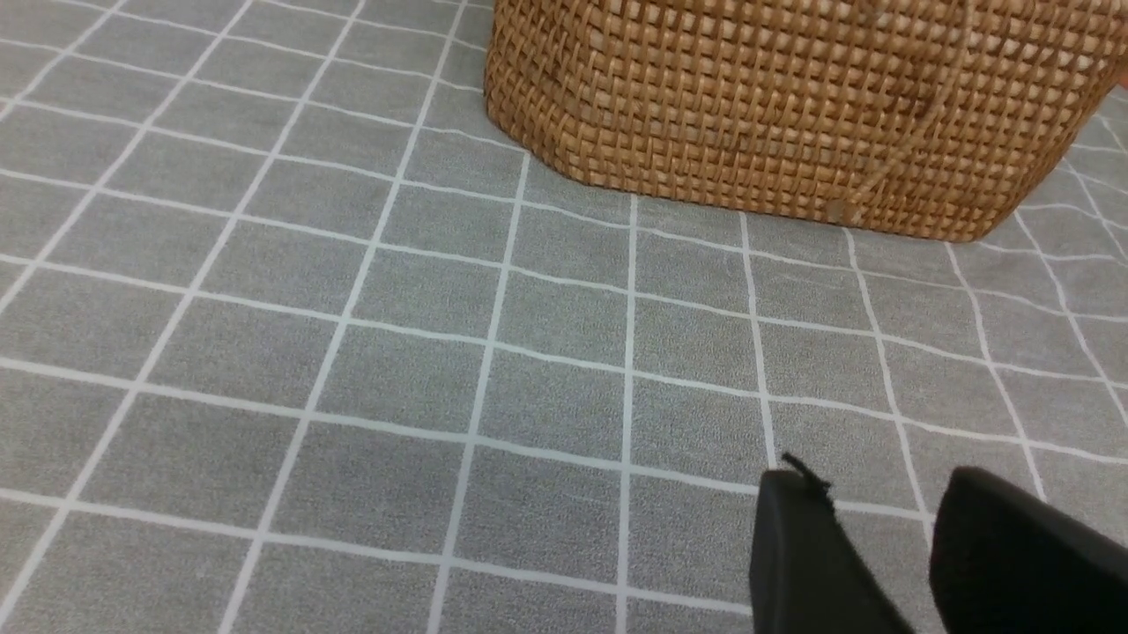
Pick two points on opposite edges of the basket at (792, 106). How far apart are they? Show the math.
Actual size ≈ 24.3 cm
Opposite edges: (492, 121), (1087, 121)
Size in the image = 1087 - 492 = 595 px
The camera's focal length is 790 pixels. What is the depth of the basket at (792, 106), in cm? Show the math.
Depth = focal length × actual size / size in the image = 790 × 24.3 / 595 = 32.3 cm
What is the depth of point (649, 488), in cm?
23.6
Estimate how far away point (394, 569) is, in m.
0.204
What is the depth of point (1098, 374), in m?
0.317
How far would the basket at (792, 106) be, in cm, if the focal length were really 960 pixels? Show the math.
Depth = focal length × actual size / size in the image = 960 × 24.3 / 595 = 39.2 cm
